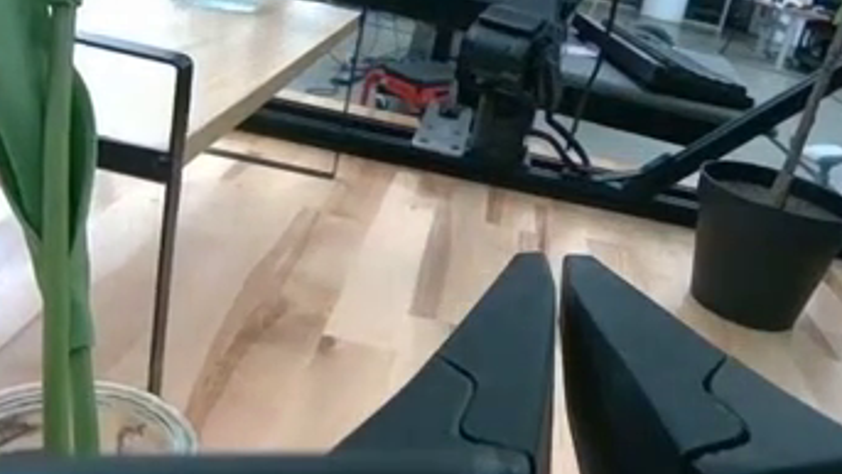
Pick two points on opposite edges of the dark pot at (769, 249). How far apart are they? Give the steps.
Real size ≈ 10.4 cm
Edges: (698, 226), (825, 271)
Apparent size = sqrt((825 - 698)^2 + (271 - 226)^2) = 135 px
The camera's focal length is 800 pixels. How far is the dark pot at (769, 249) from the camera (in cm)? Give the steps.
Depth = focal length * real size / apparent size = 800 * 10.4 / 135 = 61.6 cm
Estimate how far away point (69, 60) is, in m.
0.157
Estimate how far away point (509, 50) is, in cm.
75.6
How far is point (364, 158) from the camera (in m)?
0.789
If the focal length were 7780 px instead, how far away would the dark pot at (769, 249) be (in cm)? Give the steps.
Depth = focal length * real size / apparent size = 7780 * 10.4 / 135 = 599.3 cm
